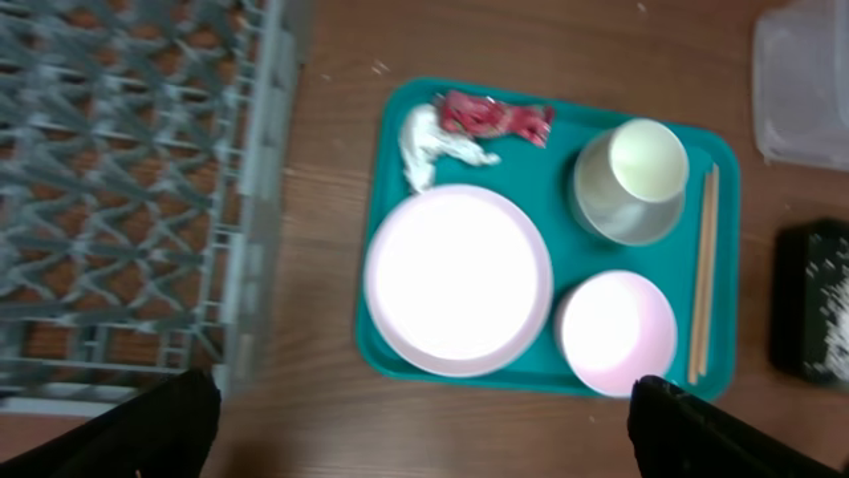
**Does the small white plate at pixel <458, 260> measure less than 100 mm in width?
(A) No
(B) Yes**
A

**camera frame: the location of the teal tray at pixel <528, 174> relative to the small white plate at pixel <458, 260>, as left/right, up/down, forward/back distances?
(A) left: 78 mm, down: 92 mm, forward: 26 mm
(B) left: 78 mm, up: 92 mm, forward: 26 mm
(C) right: 78 mm, down: 92 mm, forward: 26 mm
(D) right: 78 mm, up: 92 mm, forward: 26 mm**
D

